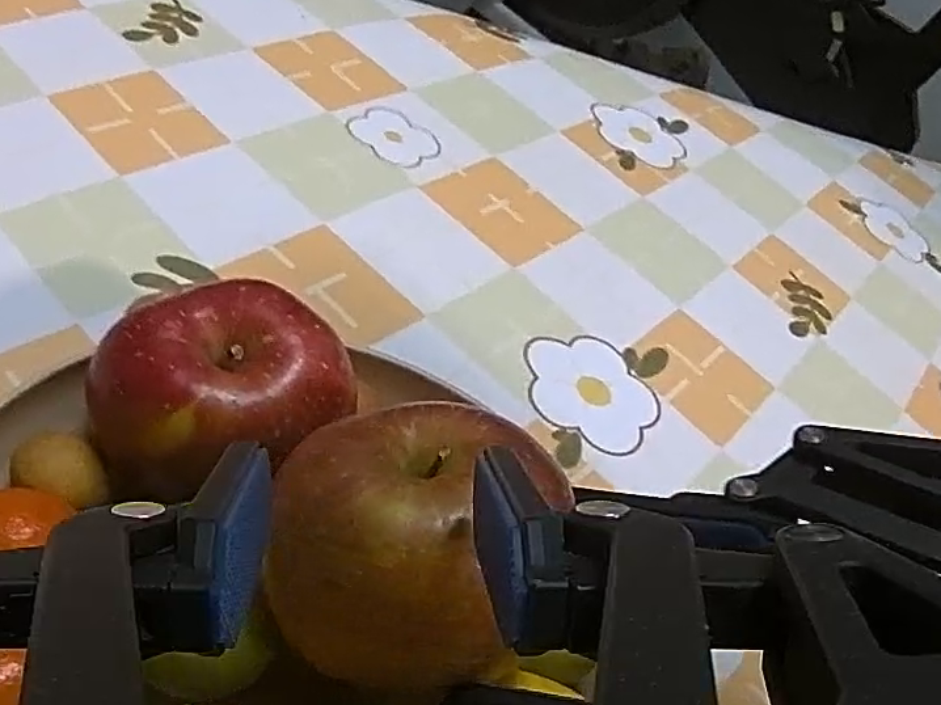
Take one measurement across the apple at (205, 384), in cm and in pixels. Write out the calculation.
True size: about 6.6 cm
Endpoints: (91, 428), (336, 335)
Size in the image = sqrt((336 - 91)^2 + (428 - 335)^2) = 262 px
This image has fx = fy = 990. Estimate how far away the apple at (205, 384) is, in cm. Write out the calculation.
Depth = focal length * true size / size in the image = 990 * 6.6 / 262 = 24.9 cm
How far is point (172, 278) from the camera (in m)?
0.329
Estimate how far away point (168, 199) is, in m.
0.357
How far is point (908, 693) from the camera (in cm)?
6.1
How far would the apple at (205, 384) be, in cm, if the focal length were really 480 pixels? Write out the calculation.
Depth = focal length * true size / size in the image = 480 * 6.6 / 262 = 12.1 cm
